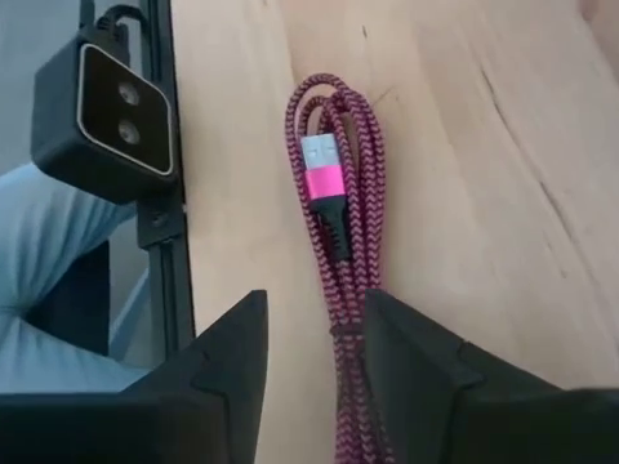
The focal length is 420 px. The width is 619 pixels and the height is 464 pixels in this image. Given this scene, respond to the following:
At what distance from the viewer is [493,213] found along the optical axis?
124 millimetres

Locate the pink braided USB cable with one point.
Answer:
(337, 205)

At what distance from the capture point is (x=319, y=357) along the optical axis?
13.3cm

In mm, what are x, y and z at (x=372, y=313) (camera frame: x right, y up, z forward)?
(14, -19, 97)

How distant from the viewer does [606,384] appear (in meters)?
0.104

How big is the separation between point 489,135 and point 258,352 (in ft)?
0.315

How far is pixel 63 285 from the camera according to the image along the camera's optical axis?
566mm

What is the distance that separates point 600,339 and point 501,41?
0.303 ft

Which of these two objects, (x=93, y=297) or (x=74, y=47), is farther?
(x=93, y=297)

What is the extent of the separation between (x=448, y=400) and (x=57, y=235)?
605 millimetres

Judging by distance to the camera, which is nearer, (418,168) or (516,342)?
(516,342)

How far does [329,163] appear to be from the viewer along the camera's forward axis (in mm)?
131

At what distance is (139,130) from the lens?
6.12 inches

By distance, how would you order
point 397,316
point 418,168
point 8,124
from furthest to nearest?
point 8,124 → point 418,168 → point 397,316

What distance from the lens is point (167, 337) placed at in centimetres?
15.8

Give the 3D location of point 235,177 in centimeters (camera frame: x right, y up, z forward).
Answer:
(-3.0, 2.2, 16.5)

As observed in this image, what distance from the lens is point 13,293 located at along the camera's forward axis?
0.520 m

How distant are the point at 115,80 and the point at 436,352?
145 mm
